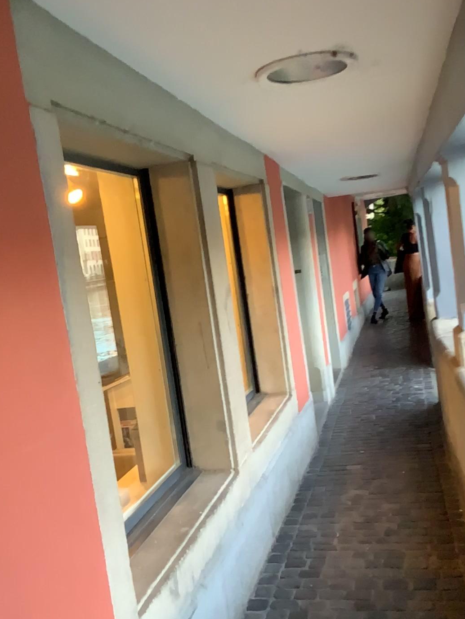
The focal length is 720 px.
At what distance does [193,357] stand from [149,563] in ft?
3.55

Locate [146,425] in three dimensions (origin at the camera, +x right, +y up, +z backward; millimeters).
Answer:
(-388, -524, -3212)

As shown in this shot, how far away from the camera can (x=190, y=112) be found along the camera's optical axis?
3.15 m

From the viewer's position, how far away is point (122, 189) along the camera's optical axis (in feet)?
10.5

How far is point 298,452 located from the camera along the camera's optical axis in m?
4.61

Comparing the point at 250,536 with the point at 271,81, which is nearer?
the point at 271,81

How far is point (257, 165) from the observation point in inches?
177

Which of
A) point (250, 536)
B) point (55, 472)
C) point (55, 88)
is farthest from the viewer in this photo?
point (250, 536)

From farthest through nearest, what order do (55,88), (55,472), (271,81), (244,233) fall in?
(244,233) → (271,81) → (55,88) → (55,472)

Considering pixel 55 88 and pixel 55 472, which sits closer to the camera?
pixel 55 472

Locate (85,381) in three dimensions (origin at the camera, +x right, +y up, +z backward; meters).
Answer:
(-0.38, -0.19, -1.85)

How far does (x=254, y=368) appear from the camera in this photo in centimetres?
469

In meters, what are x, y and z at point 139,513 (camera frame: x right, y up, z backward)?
(-0.35, -0.77, -2.66)

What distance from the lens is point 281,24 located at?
7.07 feet

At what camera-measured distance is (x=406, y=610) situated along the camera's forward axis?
8.89 ft

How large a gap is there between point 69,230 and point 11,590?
875 millimetres

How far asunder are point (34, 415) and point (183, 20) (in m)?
1.18

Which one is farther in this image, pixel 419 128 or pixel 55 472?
pixel 419 128

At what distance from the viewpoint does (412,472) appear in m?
4.30

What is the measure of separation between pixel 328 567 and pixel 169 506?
88 centimetres

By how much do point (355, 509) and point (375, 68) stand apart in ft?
7.40

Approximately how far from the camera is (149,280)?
3.18m

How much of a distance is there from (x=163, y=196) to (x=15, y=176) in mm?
1529
